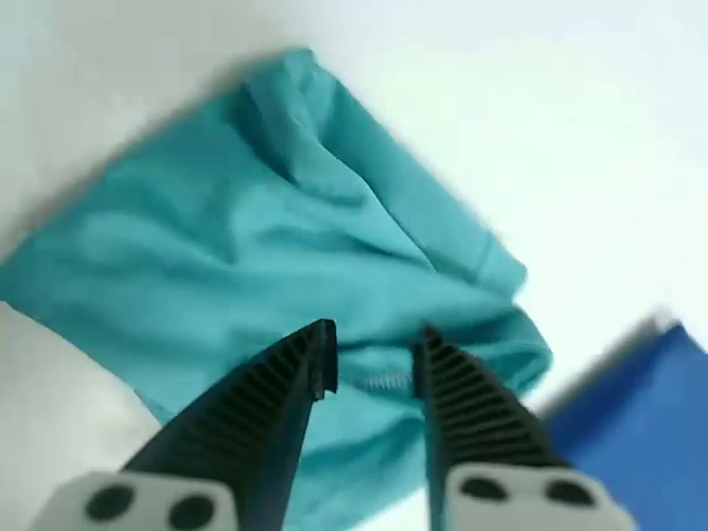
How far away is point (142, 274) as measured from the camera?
203mm

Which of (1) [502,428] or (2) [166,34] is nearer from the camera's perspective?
(1) [502,428]

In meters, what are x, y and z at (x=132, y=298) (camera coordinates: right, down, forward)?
(-0.094, 0.013, 0.203)

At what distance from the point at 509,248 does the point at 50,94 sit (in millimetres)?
200

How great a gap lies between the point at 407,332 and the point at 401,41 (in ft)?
0.411

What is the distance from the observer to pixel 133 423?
0.212m

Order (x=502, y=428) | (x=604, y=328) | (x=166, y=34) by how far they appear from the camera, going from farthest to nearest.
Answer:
1. (x=604, y=328)
2. (x=166, y=34)
3. (x=502, y=428)

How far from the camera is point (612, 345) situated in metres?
0.242

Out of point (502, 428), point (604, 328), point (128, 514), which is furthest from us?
point (604, 328)

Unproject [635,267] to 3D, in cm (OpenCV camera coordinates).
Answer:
(13.0, 0.1, 24.0)

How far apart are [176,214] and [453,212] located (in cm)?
11.7

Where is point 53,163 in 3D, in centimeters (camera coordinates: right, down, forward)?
(-12.2, -4.0, 19.7)

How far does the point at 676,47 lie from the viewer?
231 mm

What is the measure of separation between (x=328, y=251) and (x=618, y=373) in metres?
0.147

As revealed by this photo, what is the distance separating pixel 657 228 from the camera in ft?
0.788

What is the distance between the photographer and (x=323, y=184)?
0.681ft

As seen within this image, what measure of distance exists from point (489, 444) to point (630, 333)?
189 mm

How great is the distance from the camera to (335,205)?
8.33 inches

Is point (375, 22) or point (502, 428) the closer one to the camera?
point (502, 428)

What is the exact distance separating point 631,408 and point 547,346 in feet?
0.153

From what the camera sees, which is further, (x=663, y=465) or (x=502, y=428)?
(x=663, y=465)

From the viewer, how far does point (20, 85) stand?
19.1 cm

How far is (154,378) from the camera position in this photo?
8.15 inches
